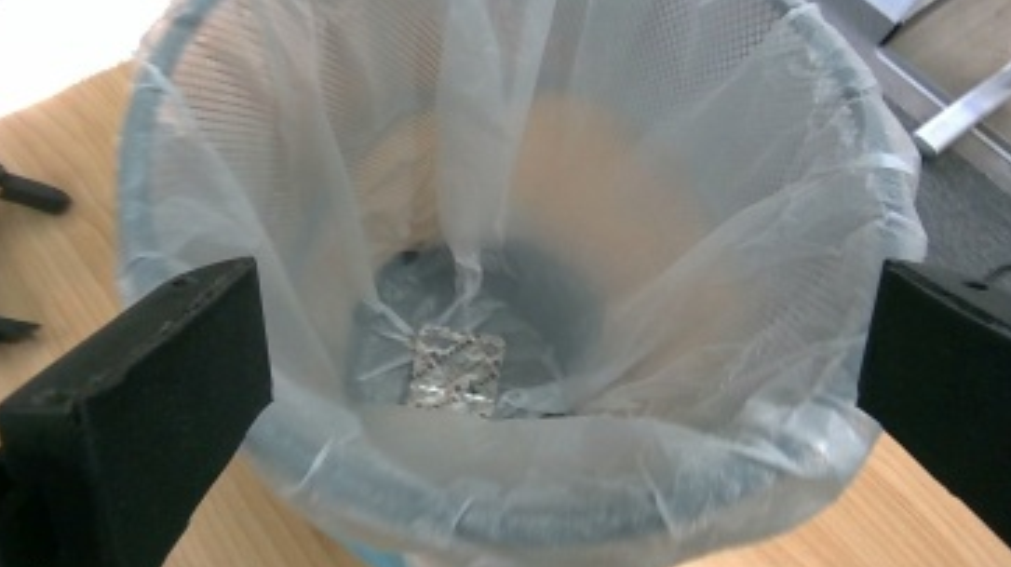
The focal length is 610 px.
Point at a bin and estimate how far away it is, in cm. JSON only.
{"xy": [518, 244], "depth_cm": 39.9}
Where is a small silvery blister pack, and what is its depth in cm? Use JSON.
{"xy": [456, 370], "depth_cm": 40.1}
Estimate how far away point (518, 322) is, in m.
0.419
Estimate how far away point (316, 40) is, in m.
0.234
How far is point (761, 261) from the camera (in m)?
0.220
